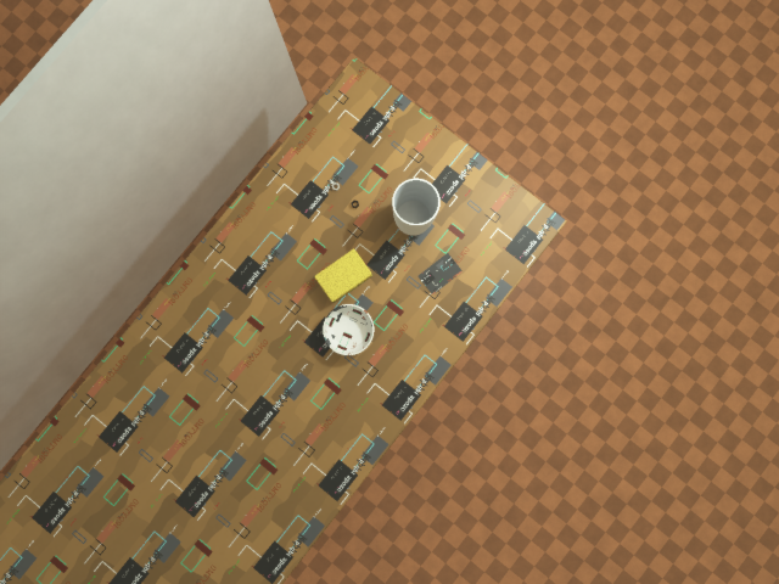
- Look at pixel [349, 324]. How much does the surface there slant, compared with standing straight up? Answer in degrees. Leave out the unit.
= 90
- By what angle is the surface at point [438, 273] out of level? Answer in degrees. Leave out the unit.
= 0
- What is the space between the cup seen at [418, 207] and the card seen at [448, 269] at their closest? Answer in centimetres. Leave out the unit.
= 7
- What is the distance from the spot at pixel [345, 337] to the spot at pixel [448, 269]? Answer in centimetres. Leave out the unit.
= 27
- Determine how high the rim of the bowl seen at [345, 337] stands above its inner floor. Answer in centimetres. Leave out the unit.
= 3
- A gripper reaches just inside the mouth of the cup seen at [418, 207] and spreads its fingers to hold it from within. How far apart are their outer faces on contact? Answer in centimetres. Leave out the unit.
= 9
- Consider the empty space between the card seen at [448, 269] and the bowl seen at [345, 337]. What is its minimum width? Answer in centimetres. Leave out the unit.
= 14
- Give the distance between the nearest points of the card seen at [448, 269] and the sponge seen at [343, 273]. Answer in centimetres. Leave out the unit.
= 10
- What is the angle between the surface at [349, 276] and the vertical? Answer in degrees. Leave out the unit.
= 90
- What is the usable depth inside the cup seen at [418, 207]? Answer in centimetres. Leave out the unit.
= 14
